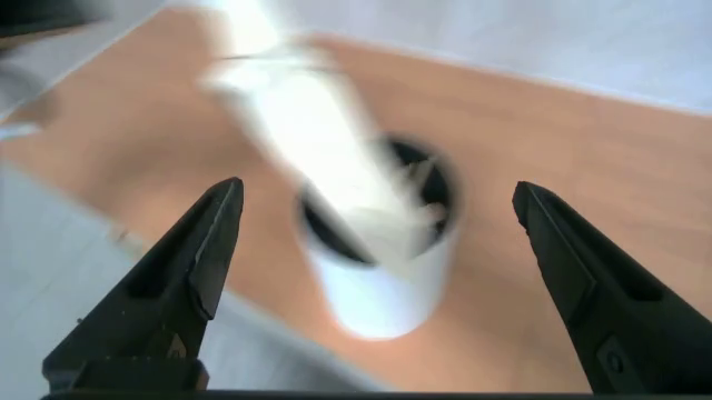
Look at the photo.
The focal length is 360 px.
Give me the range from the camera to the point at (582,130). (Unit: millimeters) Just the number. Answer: 641
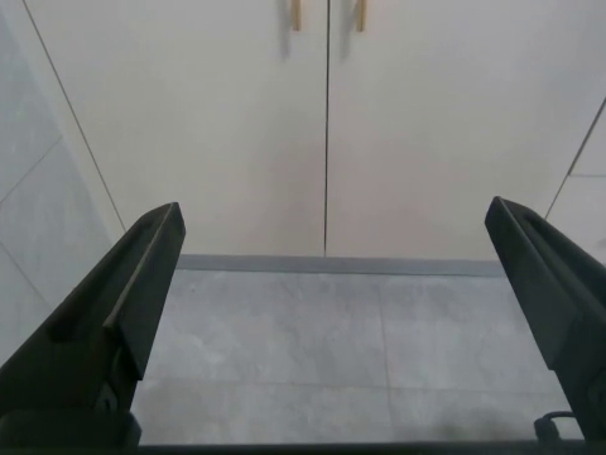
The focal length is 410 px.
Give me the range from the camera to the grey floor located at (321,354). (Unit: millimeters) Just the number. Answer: 857
